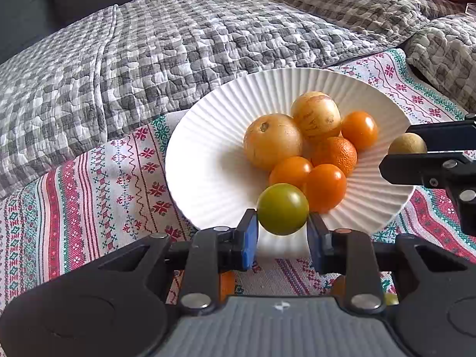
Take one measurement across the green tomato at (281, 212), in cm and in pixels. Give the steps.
True span ~ 2.9 cm
Opposite edges: (272, 233), (293, 186)
Span in the image = sqrt((293 - 272)**2 + (233 - 186)**2) = 51 px
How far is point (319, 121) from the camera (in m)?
0.234
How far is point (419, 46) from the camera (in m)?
0.351
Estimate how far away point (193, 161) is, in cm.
23.7
